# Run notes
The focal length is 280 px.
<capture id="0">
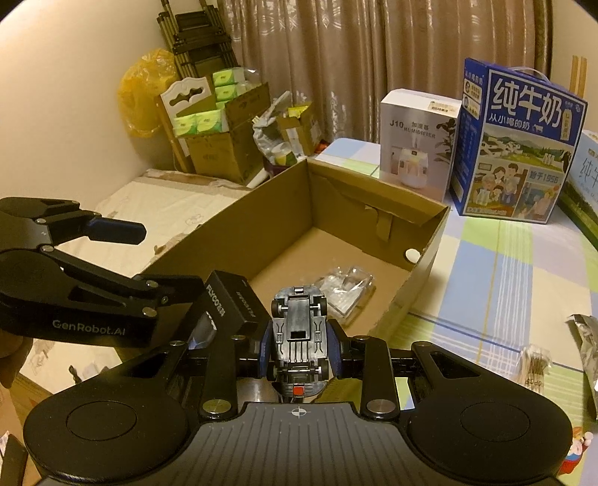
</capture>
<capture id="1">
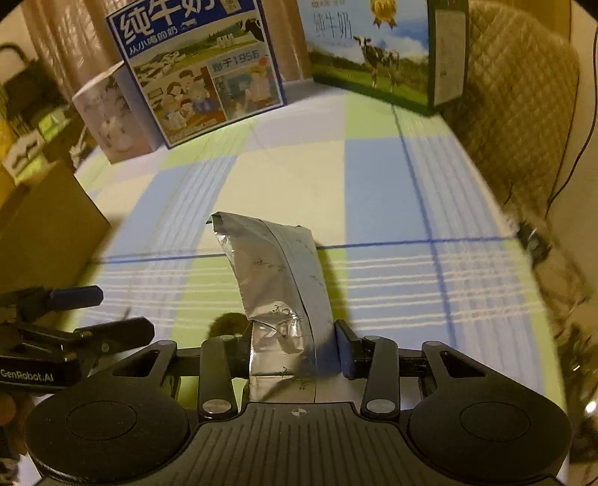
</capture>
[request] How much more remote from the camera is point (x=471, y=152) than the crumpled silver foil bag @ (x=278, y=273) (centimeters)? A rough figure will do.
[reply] 38
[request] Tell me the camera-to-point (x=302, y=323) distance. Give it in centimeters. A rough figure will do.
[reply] 11
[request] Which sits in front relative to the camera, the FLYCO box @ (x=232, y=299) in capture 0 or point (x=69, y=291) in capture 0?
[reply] point (x=69, y=291) in capture 0
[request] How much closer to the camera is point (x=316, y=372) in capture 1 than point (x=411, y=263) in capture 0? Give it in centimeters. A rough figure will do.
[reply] 25
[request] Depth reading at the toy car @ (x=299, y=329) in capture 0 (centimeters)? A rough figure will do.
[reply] 12
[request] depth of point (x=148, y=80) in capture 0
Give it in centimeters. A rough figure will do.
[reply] 97
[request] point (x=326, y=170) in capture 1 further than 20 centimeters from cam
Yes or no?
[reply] Yes
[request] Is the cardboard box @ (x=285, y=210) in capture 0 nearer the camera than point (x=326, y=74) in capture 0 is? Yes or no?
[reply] Yes
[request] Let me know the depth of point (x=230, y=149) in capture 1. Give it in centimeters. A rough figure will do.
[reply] 37
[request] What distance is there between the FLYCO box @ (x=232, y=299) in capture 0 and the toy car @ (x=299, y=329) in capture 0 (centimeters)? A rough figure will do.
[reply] 14
